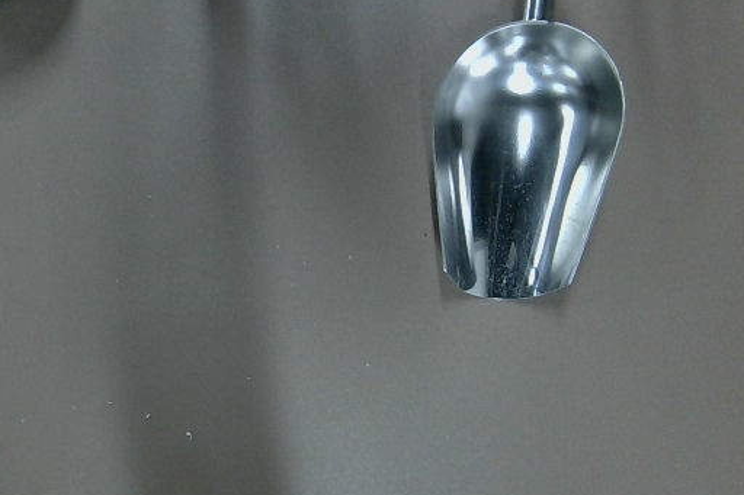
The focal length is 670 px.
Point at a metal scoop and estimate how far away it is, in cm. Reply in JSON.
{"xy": [528, 127], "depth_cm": 35.5}
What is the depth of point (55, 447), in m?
0.402
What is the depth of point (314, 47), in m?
0.395
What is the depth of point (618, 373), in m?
0.378
